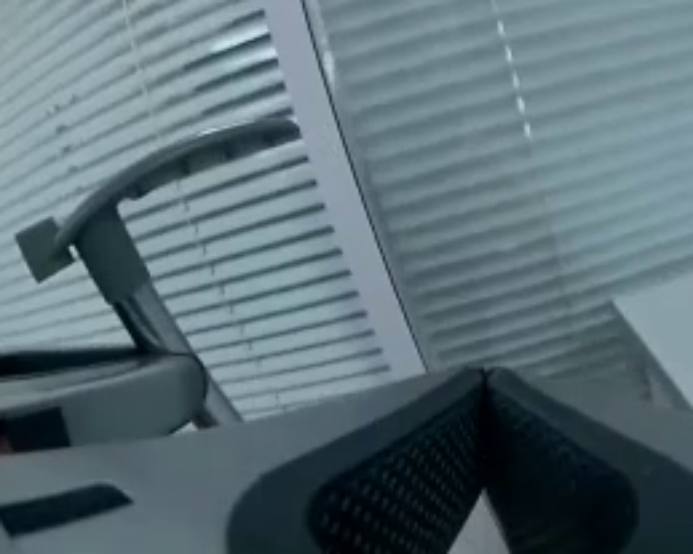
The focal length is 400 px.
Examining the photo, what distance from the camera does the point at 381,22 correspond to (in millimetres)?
289

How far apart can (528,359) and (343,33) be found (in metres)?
0.349

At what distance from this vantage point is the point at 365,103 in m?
0.320

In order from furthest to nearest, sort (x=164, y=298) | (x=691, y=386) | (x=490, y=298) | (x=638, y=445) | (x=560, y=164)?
1. (x=164, y=298)
2. (x=490, y=298)
3. (x=560, y=164)
4. (x=691, y=386)
5. (x=638, y=445)

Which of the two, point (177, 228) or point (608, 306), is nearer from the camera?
point (608, 306)

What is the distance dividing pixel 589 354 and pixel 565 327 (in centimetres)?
4.4

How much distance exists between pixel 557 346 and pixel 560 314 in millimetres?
37

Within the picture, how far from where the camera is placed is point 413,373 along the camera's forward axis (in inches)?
15.14

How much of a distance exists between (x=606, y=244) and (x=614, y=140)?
0.097 metres

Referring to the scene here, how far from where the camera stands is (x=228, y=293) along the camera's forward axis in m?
0.440

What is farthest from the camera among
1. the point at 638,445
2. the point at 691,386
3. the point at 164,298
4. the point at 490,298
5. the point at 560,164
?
the point at 164,298

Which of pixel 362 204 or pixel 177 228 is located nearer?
pixel 362 204

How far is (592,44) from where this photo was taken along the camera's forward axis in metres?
0.245

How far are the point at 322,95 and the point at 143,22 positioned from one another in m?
0.214

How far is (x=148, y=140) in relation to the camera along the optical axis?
15.66 inches

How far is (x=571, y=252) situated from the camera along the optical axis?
0.322 meters

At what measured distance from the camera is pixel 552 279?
338 mm

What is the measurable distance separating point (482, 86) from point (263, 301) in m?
0.295

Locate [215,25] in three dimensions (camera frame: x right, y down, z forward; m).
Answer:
(-0.132, -0.215, 0.333)

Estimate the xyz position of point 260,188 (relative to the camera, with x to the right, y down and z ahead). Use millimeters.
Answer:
(-81, -79, 383)

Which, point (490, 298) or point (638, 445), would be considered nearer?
point (638, 445)

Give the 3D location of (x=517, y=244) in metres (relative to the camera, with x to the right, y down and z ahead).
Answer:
(0.148, -0.025, 0.333)

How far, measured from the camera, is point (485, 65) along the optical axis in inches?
10.99
